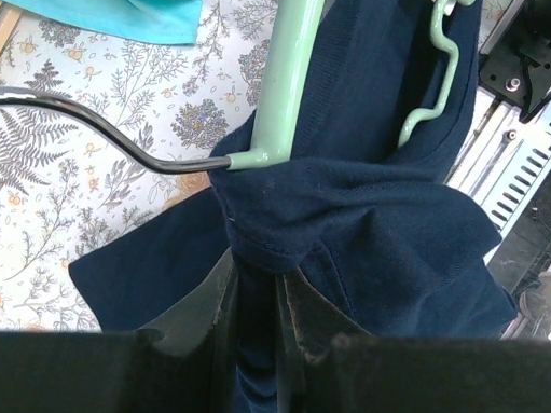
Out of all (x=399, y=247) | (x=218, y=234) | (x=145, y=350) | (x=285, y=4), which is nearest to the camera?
(x=145, y=350)

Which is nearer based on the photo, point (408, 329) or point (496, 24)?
point (408, 329)

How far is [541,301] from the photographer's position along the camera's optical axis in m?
0.454

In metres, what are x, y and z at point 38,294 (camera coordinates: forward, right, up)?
(0.470, -0.272, -0.101)

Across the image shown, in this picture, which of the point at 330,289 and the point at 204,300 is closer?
the point at 204,300

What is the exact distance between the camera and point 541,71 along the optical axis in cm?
44.2

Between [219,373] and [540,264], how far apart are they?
47.9cm

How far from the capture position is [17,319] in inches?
18.50

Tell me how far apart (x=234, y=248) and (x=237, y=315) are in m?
0.020

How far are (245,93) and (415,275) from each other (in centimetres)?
36.5

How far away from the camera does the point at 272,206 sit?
121 mm

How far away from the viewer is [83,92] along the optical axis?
1.556 ft

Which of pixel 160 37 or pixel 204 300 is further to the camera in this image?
pixel 160 37

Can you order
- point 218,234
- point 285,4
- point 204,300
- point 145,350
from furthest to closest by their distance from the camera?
1. point 218,234
2. point 285,4
3. point 204,300
4. point 145,350

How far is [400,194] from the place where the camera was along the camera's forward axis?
0.477 feet

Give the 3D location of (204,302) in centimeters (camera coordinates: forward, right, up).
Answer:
(9.5, -1.6, -2.2)

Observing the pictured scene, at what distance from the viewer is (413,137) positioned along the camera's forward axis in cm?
18.1

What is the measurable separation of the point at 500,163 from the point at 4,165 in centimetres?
55.6

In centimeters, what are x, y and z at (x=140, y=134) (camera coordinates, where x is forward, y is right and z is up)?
(47.0, -15.3, 8.2)

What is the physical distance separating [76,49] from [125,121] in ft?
0.345

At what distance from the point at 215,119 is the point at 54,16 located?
21.4 cm

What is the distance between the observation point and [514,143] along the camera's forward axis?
45.1 centimetres

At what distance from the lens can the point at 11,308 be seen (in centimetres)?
47.1
